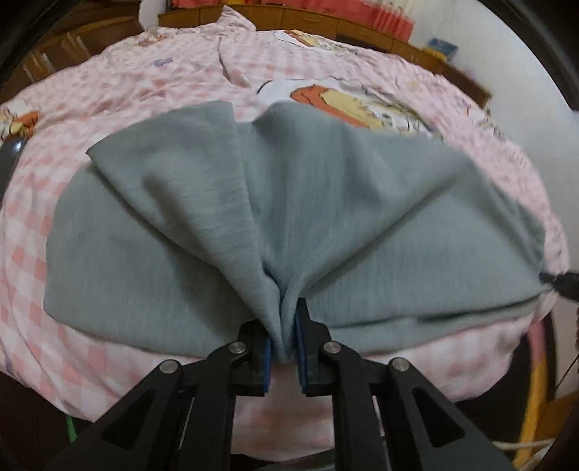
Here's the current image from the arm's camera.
Of the two, the spot at <400, 189> and the spot at <96, 286>, the farther is the spot at <400, 189>.
Relative to the camera, the spot at <288, 334> sits at a depth of 9.7 centimetres.
The additional distance from the camera to the spot at <387, 223>, beyond the spot at <221, 265>, is 2.6 centimetres.
The distance from the camera to the spot at <149, 151> comes out to 11.8 centimetres.
The spot at <432, 258> is at a depth of 12.9 centimetres.
